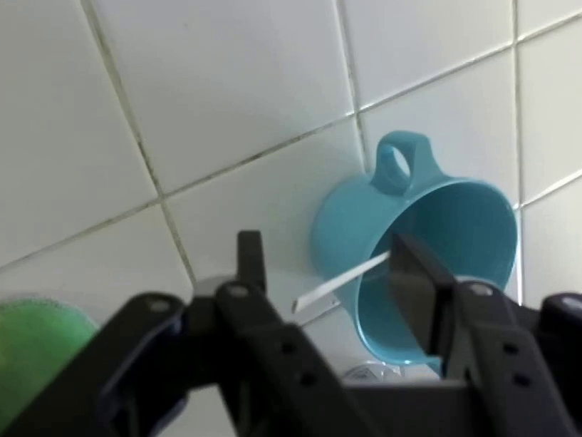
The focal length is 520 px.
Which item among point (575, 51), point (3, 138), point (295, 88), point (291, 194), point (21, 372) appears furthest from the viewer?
point (575, 51)

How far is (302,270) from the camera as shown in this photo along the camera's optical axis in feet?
0.974

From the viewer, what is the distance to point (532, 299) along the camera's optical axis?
16.34 inches

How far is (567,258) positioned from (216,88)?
0.314 meters

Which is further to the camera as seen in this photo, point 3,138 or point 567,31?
point 567,31

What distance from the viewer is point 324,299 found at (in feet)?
1.025

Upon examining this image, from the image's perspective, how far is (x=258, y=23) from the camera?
23.3 centimetres

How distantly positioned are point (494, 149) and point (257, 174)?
162 millimetres

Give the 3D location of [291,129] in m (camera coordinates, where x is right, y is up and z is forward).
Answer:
(0.000, 0.045, 0.261)

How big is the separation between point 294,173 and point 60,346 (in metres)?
0.140

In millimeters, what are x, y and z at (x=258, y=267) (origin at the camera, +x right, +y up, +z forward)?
(-9, -13, 140)

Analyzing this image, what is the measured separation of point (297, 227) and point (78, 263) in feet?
0.377

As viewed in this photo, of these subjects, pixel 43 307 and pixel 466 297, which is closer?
pixel 466 297

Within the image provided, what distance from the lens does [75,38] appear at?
19.8cm

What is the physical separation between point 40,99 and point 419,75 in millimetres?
193

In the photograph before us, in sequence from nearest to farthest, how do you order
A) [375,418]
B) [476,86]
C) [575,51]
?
[375,418] → [476,86] → [575,51]

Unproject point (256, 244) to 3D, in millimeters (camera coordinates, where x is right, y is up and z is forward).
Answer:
(-10, -8, 153)

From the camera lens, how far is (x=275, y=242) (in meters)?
0.281

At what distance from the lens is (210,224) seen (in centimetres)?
25.8

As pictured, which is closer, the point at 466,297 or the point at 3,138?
the point at 466,297

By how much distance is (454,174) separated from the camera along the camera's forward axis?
1.077ft

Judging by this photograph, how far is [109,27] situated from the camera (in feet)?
0.664

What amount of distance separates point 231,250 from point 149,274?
1.71 inches
